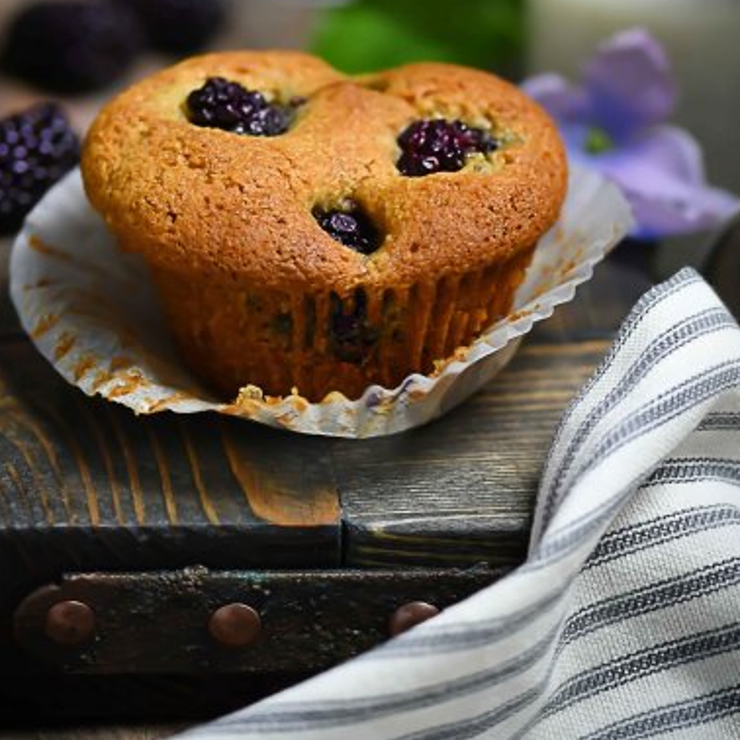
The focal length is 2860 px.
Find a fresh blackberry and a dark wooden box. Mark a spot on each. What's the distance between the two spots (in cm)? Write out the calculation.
Fresh blackberry: pixel (71, 44), depth ~ 59.5 cm
Dark wooden box: pixel (204, 511), depth ~ 41.1 cm
Offset across the image ~ 8.5 cm
Depth offset = 59.5 - 41.1 = 18.4 cm
Straight-line distance = sqrt(offset across the image**2 + depth offset**2) = sqrt(8.5**2 + 18.4**2) = 20.3 cm
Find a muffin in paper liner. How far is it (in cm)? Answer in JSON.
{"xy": [151, 376], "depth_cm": 43.2}
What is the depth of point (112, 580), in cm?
40.9
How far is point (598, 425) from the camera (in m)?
0.41
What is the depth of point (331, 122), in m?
0.43
